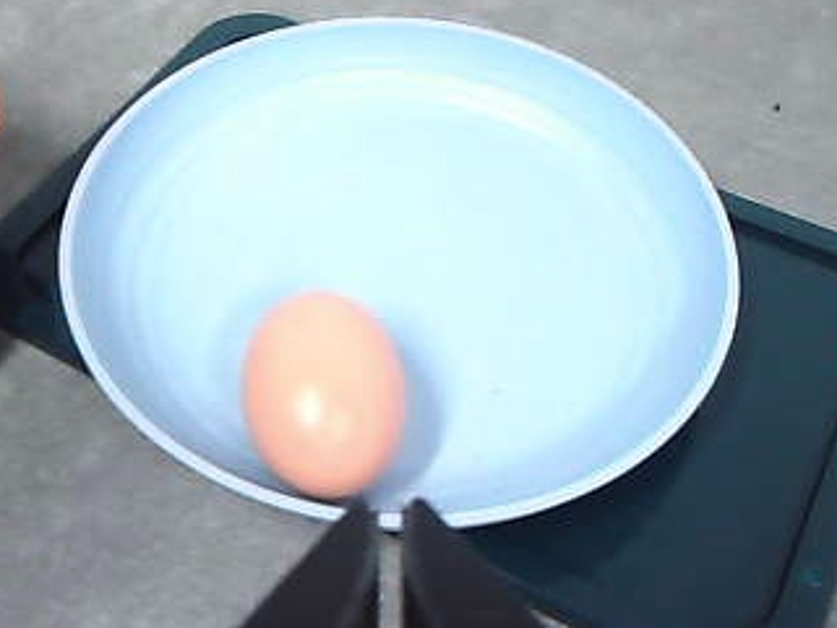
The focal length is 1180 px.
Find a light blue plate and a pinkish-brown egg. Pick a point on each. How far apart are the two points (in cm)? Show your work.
Light blue plate: at (572, 204), depth ~ 38.8 cm
Pinkish-brown egg: at (324, 392), depth ~ 29.7 cm
Gap across the image ~ 9.2 cm
Depth gap = 38.8 - 29.7 = 9.1 cm
Distance = sqrt(gap across the image**2 + depth gap**2) = sqrt(9.2**2 + 9.1**2) = 12.9 cm
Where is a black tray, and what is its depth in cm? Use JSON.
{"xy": [780, 491], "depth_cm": 33.1}
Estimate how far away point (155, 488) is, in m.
0.328
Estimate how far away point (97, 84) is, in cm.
43.6
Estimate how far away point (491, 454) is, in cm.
32.9
